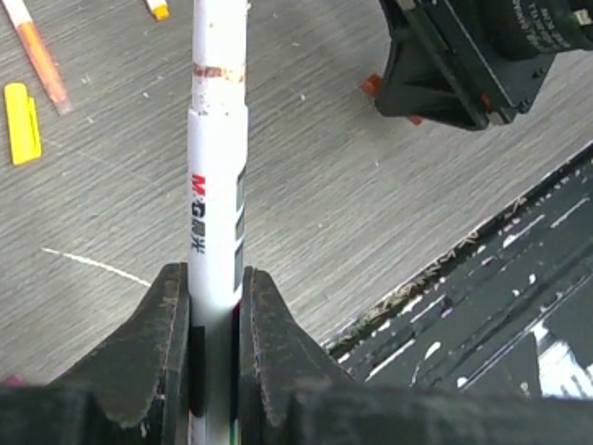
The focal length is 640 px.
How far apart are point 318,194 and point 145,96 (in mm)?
115

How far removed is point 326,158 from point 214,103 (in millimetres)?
289

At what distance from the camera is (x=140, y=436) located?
6.3 centimetres

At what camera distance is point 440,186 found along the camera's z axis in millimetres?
415

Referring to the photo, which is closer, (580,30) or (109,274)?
(580,30)

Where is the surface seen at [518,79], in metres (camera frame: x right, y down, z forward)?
(0.100, -0.065, 0.301)

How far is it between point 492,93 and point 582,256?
0.199 metres

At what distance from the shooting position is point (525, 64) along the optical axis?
30.2cm

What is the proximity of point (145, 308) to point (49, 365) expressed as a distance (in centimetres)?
22.8

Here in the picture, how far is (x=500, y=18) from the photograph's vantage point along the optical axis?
278 mm

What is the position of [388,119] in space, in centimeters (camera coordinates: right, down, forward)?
(5.6, -6.4, 40.7)

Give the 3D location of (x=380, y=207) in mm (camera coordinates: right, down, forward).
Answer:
(50, -9, 396)

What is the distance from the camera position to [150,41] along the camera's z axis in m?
0.353

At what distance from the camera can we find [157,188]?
343 mm

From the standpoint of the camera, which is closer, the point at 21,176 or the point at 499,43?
the point at 499,43

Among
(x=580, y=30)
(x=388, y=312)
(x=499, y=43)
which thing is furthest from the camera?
(x=388, y=312)

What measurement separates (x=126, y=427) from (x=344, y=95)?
358 mm

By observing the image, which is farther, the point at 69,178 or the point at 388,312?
the point at 388,312

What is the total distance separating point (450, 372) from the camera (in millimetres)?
399

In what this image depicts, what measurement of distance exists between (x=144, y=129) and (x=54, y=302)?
0.105 m

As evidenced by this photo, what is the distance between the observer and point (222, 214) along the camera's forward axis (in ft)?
0.352

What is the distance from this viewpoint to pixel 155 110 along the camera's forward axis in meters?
0.349

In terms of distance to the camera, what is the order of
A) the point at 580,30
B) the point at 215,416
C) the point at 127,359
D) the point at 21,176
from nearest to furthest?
the point at 127,359, the point at 215,416, the point at 580,30, the point at 21,176
